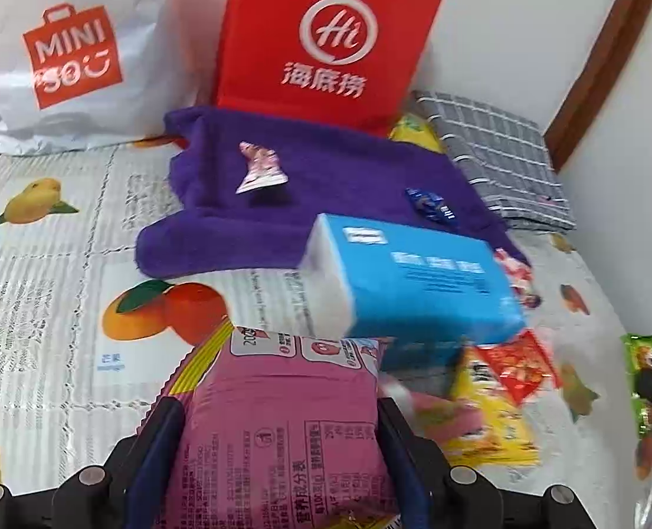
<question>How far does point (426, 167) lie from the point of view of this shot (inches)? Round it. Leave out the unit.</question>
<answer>18</answer>
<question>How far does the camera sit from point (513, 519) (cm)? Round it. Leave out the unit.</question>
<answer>6</answer>
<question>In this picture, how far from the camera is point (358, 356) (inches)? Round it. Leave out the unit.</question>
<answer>5</answer>
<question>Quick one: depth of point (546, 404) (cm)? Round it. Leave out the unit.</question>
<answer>27</answer>
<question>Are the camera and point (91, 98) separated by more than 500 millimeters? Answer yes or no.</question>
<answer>no</answer>
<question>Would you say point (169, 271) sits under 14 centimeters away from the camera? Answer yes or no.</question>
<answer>no</answer>
